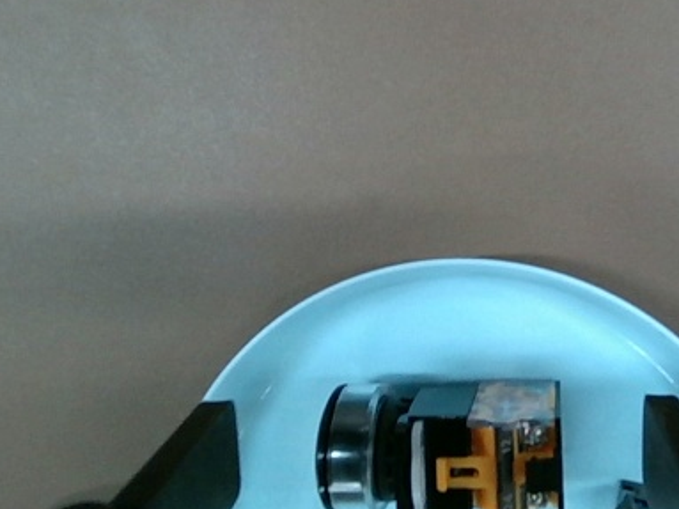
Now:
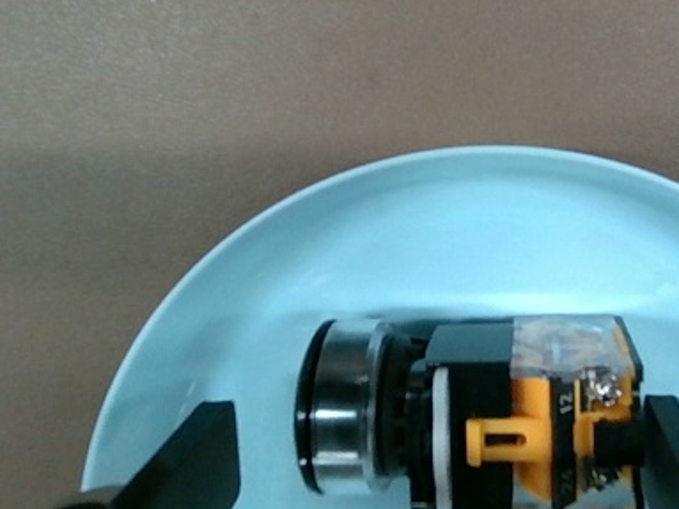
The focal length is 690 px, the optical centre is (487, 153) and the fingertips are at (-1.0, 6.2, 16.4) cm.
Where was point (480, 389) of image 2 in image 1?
[447, 435]
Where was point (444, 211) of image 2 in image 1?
[429, 303]
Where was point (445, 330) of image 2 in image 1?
[425, 392]
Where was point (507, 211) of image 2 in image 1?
[476, 303]
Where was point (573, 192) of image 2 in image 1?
[523, 289]
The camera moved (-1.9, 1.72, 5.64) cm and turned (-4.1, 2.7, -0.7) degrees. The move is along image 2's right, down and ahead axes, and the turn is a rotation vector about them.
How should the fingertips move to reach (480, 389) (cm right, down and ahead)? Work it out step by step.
Match in image 1: (447, 435)
Lens distortion: small
With the camera's turn undone = (447, 435) rotated by (4.1, -2.7, 0.7) degrees = (413, 379)
Disparity in x = 413 − 480 = -67 px
Pixels from centre = 413 − 487 = -74 px
Depth = (focal length × move right − pixels from centre × move ahead) / disparity = (690 × (-1.9) − (-74) × 5.64) / (-67) = (-1311 − (-417.36)) / (-67) = -893.64 / (-67) = 13.3 cm
Right of the camera = (x − centre x) × depth / focal length = (480 − 487) × 13.3 / 690 = -0.1 cm
Down from the camera = (y − centre y) × depth / focal length = (389 − 153) × 13.3 / 690 = 4.5 cm
From the fingertips = (right, down, depth) − fingertips = (-0.1, 4.5, 13.3) − (-1.0, 6.2, 16.4) = (0.9, -1.7, -3.1) cm
Would the fingertips close on that exact spot? no
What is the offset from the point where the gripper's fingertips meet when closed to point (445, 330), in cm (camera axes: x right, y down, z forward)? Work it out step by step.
Match in image 1: (425, 392)
Lens distortion: small
With the camera's turn undone = (425, 392) rotated by (4.1, -2.7, 0.7) degrees = (391, 338)
Disparity in x = 391 − 445 = -54 px
Pixels from centre = 391 − 487 = -96 px
Depth = (focal length × move right − pixels from centre × move ahead) / disparity = (690 × (-1.9) − (-96) × 5.64) / (-54) = (-1311 − (-541.44)) / (-54) = -769.56 / (-54) = 14.3 cm
Right of the camera = (x − centre x) × depth / focal length = (445 − 487) × 14.3 / 690 = -0.9 cm
Down from the camera = (y − centre y) × depth / focal length = (330 − 153) × 14.3 / 690 = 3.7 cm
From the fingertips = (right, down, depth) − fingertips = (-0.9, 3.7, 14.3) − (-1.0, 6.2, 16.4) = (0.1, -2.5, -2.1) cm
Would the fingertips close on that exact spot? no
